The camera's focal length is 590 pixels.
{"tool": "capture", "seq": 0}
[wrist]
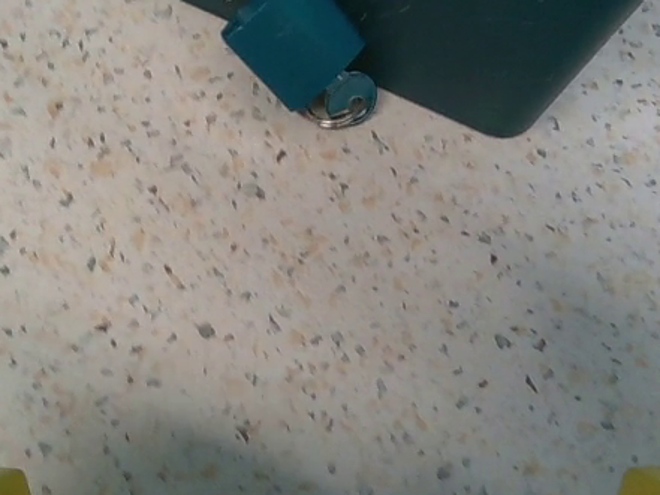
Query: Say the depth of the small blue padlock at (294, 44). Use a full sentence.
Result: The estimated depth of the small blue padlock at (294, 44) from the camera is 0.132 m.
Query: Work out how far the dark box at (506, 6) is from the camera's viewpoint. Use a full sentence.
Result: The distance from the camera to the dark box at (506, 6) is 0.120 m.
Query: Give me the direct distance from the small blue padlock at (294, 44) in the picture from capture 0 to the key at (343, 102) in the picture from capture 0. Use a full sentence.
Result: The direct distance between the small blue padlock at (294, 44) in the picture from capture 0 and the key at (343, 102) in the picture from capture 0 works out to 0.023 m.
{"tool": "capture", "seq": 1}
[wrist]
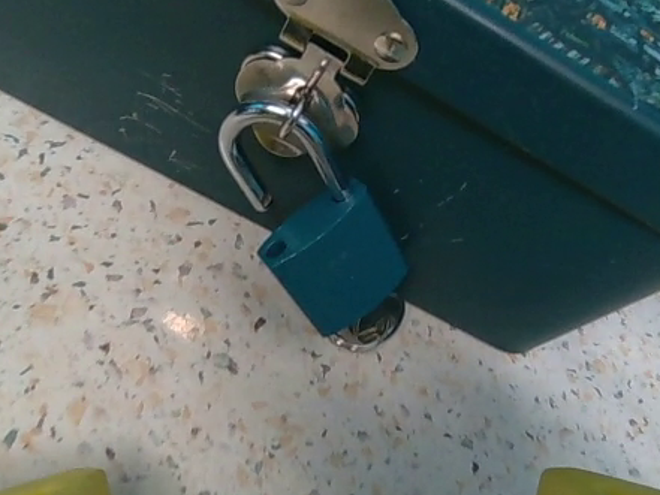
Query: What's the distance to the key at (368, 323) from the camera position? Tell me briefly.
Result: The key at (368, 323) sits 0.137 m from the camera.
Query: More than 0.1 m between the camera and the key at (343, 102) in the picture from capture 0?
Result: yep
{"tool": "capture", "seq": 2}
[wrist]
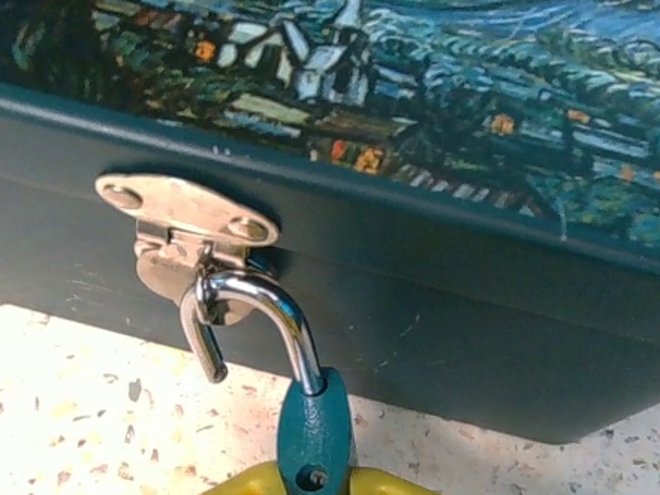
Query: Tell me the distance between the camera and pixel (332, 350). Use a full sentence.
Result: From the viewpoint of this photo, pixel (332, 350) is 0.106 m away.
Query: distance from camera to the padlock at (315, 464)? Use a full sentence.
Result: The distance between the lens and the padlock at (315, 464) is 0.083 m.
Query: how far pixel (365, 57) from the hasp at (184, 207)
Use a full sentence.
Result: The hasp at (184, 207) lies at a distance from pixel (365, 57) of about 0.028 m.
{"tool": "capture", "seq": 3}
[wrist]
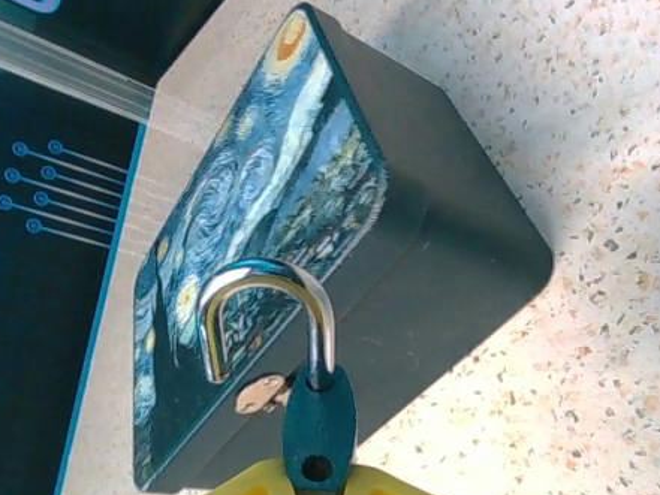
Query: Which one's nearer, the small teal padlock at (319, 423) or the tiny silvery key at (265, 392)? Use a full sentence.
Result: Of the small teal padlock at (319, 423) and the tiny silvery key at (265, 392), the one in front from the camera's view is the small teal padlock.
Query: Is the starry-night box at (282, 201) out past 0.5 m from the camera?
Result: nope
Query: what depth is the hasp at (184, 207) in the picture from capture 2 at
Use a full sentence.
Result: The hasp at (184, 207) in the picture from capture 2 has a depth from the camera of 0.068 m.
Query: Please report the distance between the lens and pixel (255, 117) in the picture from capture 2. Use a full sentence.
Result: Looking through the camera, pixel (255, 117) in the picture from capture 2 is about 0.065 m away.
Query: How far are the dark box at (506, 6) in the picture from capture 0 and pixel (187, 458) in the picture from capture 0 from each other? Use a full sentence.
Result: The distance separating the dark box at (506, 6) in the picture from capture 0 and pixel (187, 458) in the picture from capture 0 is roughly 0.114 m.
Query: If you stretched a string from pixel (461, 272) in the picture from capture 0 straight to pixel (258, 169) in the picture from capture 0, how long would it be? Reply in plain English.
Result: Straight-line distance, pixel (461, 272) in the picture from capture 0 to pixel (258, 169) in the picture from capture 0: 0.057 m.
